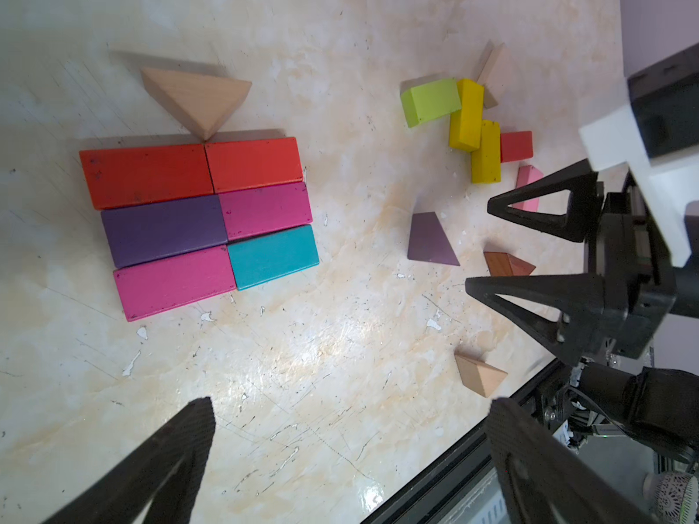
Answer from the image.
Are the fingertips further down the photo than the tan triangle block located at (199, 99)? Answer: Yes.
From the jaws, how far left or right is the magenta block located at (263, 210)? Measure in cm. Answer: 6 cm to the left.
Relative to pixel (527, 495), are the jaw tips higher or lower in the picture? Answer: Higher.
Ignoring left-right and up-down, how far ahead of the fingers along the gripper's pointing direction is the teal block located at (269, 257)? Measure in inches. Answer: 5 in.
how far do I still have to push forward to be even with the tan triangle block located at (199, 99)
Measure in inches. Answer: 5 in.
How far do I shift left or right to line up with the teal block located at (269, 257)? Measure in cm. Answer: 5 cm to the left.
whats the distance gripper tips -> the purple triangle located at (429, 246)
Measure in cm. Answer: 19 cm.
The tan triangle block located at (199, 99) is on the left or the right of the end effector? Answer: Left.
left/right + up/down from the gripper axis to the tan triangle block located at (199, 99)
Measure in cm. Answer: 8 cm to the left, 9 cm up.
